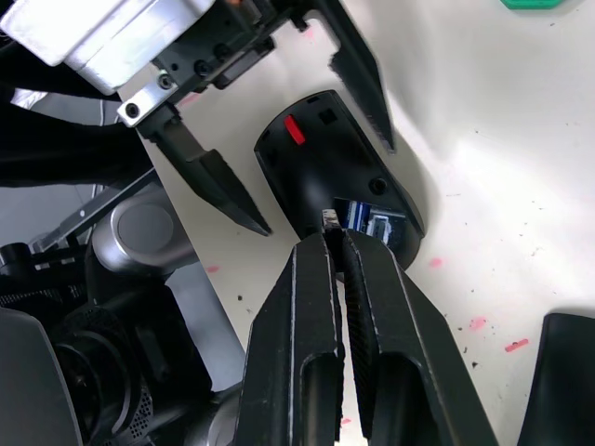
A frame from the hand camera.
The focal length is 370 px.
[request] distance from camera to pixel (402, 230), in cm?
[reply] 17.6 cm, roughly.
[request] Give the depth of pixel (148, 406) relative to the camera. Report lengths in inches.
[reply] Around 12.1 in.
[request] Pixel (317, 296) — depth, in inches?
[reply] Its depth is about 2.7 in.
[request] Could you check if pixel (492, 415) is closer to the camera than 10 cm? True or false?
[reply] false
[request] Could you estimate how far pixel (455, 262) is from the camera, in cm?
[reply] I'd estimate 18.3 cm.
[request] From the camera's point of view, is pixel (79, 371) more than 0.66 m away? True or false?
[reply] false
